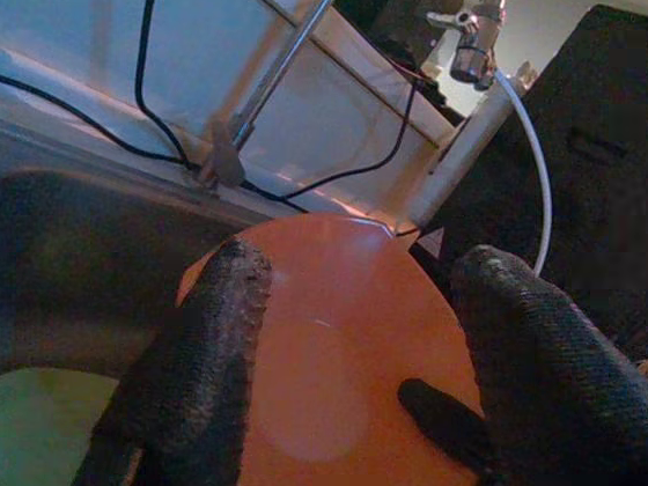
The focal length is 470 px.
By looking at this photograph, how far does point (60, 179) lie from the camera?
358 mm

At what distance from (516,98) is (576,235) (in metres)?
0.220

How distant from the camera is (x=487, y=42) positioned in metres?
0.345

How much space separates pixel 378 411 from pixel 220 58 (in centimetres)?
37.7

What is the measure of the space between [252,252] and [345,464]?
0.225 m

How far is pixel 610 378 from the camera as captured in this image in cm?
6.2

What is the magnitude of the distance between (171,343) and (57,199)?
0.353 metres

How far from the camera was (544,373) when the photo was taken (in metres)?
0.067

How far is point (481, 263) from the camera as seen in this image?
9.2 centimetres

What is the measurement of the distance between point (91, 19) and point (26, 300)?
24.7cm

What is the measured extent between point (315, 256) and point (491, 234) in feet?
1.201

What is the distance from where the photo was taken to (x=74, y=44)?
1.315 feet

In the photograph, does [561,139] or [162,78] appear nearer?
[162,78]

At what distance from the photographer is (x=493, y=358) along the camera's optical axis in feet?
0.266

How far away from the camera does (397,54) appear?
0.616 m

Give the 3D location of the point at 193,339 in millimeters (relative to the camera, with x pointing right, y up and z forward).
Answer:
(-19, -14, 67)

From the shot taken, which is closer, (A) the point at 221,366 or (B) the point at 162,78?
(A) the point at 221,366

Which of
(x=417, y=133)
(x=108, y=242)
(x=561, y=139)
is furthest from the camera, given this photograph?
(x=417, y=133)

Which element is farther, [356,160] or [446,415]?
[356,160]

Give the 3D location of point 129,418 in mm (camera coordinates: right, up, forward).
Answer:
(-24, -22, 58)

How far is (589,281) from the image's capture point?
1.754 ft

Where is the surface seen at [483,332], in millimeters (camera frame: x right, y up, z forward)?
(29, -16, 86)

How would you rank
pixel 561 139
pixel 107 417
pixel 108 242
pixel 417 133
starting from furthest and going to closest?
pixel 417 133, pixel 561 139, pixel 108 242, pixel 107 417
